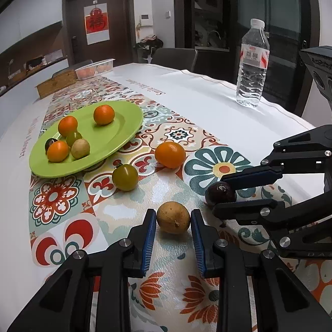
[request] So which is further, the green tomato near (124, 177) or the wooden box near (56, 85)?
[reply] wooden box
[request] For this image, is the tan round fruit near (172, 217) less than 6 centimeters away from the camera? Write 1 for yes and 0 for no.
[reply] 0
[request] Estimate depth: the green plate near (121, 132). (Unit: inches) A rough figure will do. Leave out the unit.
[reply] 9
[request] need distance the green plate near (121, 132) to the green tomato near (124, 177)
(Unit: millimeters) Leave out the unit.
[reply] 96
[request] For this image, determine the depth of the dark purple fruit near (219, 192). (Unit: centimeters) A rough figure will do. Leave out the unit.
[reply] 13
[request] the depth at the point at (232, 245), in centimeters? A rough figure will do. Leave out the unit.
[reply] 7
